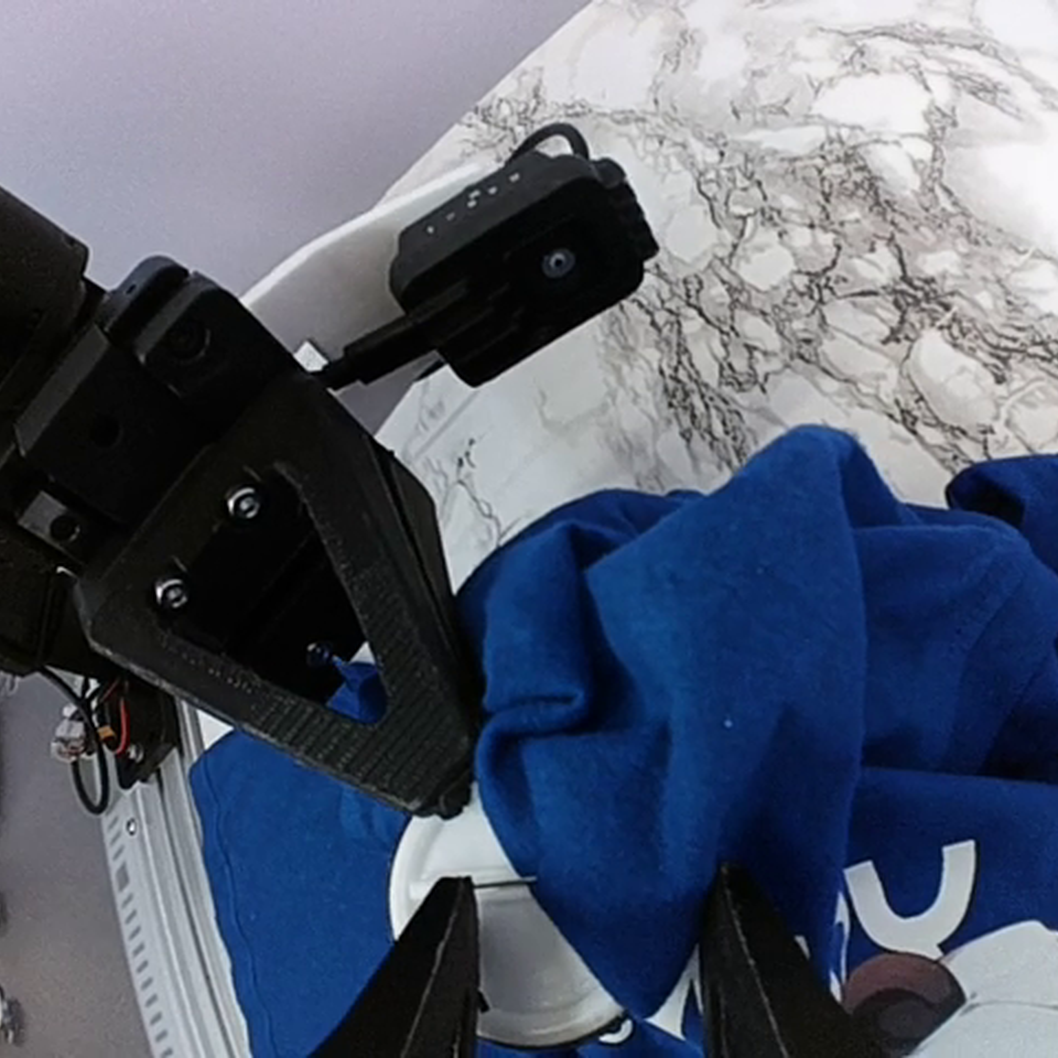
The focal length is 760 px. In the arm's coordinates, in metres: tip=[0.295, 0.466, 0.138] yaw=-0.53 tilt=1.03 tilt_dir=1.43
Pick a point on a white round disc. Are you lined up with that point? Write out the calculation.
White round disc: at (523, 948)
Spot straight below the gripper: (578, 908)
Gap right in the image ≈ -0.006 m
Gap up in the image ≈ -0.006 m
Image right, in the arm's axes = (cos(yaw), sin(yaw)) = (cos(-0.53), sin(-0.53)) = (0.863, -0.506)
Image up, in the arm's axes = (-sin(yaw), cos(yaw)) = (0.506, 0.863)
Move = gap right · image right + gap up · image up = -0.006 · (0.863, -0.506) + (-0.006) · (0.506, 0.863) = (-0.008, -0.002) m
New position = tip + move = (0.295, 0.466) + (-0.008, -0.002) = (0.287, 0.464) m
Length of the move = √((-0.008)² + (-0.002)²) = 0.008 m
Lined up (within 0.02 m)? 0.008 < 0.02, so yes
